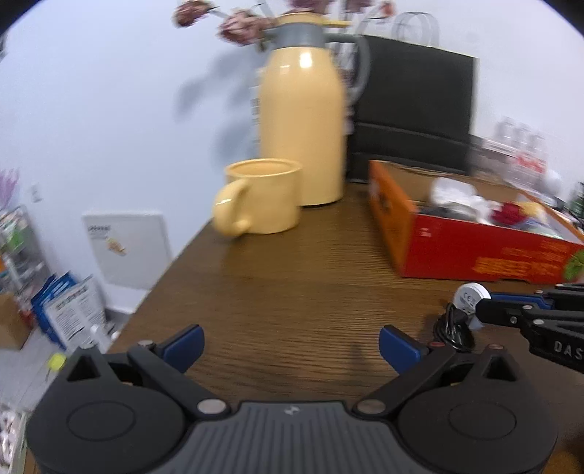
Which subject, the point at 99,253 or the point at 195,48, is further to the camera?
the point at 99,253

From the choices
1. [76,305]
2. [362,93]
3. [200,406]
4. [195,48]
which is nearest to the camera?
[200,406]

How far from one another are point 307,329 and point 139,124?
0.773m

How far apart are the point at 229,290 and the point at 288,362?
96mm

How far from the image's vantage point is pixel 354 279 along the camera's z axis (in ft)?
0.857

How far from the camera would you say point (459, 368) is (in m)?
0.078

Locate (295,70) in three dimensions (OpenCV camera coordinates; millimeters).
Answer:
(4, -268, 308)

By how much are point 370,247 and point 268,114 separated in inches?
9.32

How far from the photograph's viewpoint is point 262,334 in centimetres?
20.2

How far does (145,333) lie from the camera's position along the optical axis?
0.197 metres

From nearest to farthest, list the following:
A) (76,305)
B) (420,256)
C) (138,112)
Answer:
(420,256)
(138,112)
(76,305)

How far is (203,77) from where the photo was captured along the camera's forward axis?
0.546 m

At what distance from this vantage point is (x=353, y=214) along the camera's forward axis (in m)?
0.390

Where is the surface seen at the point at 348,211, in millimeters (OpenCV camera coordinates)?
(84, -79, 401)

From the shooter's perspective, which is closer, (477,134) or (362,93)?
(362,93)

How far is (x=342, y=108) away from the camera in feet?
1.177

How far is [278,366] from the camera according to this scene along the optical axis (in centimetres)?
17.8

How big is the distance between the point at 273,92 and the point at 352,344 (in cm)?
33.7

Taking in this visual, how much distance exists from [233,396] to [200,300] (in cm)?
10.3

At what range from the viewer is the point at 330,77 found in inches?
12.76

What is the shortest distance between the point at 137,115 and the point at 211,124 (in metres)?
0.256

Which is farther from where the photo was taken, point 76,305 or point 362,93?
point 76,305

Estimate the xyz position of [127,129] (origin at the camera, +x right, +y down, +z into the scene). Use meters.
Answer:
(-0.503, -0.405, 0.637)
